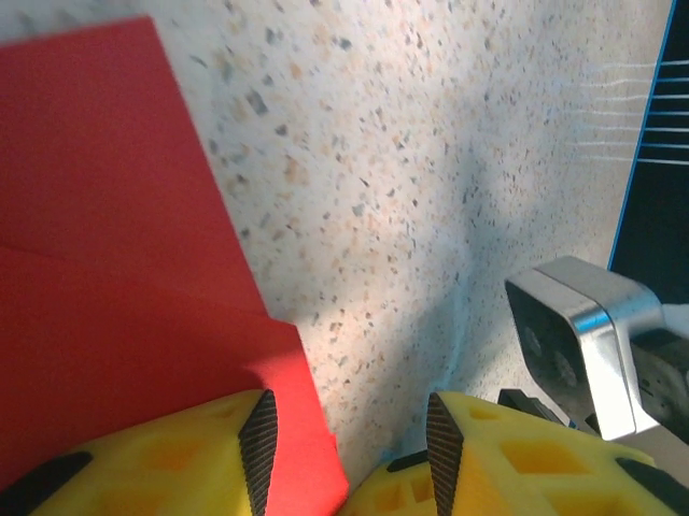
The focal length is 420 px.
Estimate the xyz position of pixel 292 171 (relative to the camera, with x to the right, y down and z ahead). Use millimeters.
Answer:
(-11, -18, 90)

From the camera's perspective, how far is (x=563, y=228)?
279mm

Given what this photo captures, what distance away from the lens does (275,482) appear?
0.107m

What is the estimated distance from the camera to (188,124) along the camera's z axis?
0.070 metres

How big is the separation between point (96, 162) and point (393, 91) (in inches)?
2.99

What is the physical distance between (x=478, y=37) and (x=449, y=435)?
0.124 m

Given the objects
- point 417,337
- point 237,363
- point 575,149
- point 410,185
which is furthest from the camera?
point 575,149

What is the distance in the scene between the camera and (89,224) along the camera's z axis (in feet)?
0.200

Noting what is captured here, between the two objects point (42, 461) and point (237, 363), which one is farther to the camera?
point (237, 363)

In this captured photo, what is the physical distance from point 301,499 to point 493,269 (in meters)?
0.129

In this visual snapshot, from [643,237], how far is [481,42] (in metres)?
0.509

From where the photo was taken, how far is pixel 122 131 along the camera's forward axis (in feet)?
0.204

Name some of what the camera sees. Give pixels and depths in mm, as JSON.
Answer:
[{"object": "red paper", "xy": [107, 268], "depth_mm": 63}]

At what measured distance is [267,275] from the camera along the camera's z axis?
0.300 feet

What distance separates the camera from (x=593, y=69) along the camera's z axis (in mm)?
249

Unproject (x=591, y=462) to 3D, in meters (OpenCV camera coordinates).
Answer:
(0.036, 0.030, 0.061)

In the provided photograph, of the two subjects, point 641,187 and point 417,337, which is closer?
point 417,337

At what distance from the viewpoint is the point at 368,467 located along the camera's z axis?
146 mm
